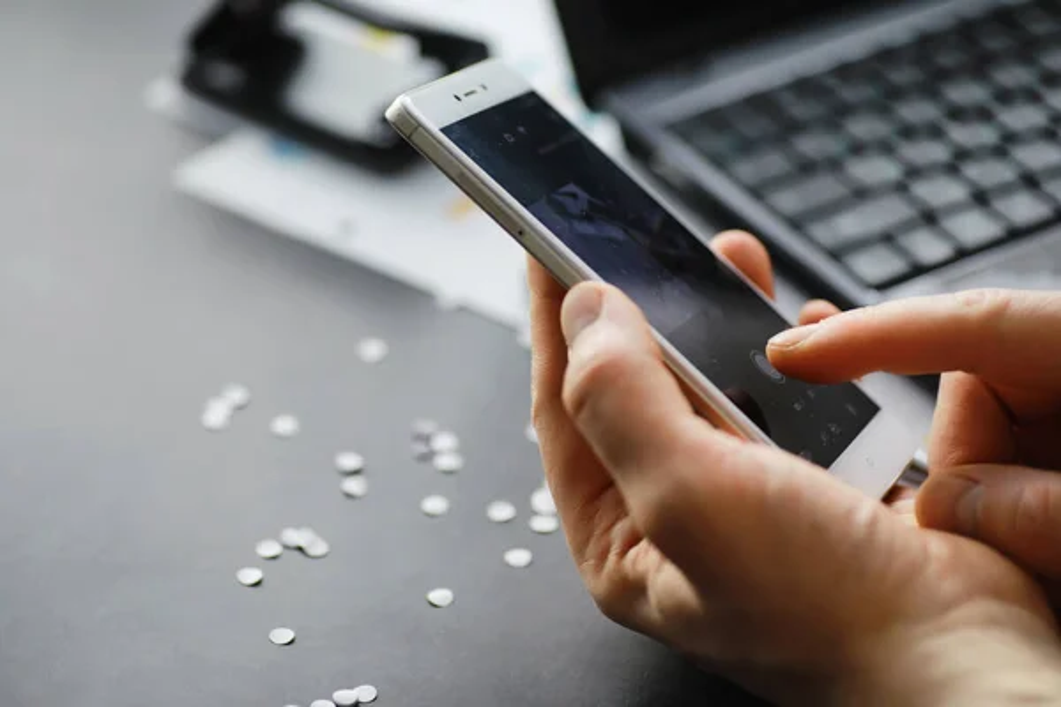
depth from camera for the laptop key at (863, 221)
Approximately 63.2 cm
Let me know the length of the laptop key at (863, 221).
Approximately 3.3 cm
